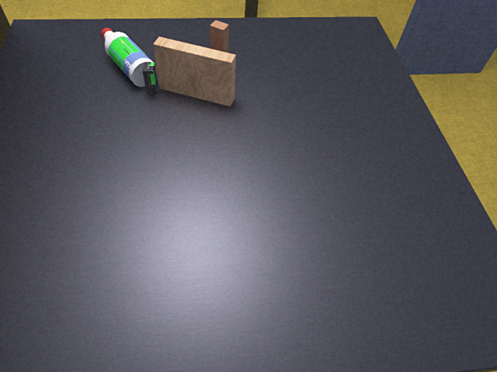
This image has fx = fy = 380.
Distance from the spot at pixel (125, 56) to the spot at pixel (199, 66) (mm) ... 191
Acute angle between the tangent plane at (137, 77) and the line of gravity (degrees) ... 0
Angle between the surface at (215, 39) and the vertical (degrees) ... 0
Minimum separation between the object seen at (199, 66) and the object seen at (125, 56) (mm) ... 15
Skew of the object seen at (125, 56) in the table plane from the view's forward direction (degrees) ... 42
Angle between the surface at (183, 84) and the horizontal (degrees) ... 90
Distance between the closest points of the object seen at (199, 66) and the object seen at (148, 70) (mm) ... 6
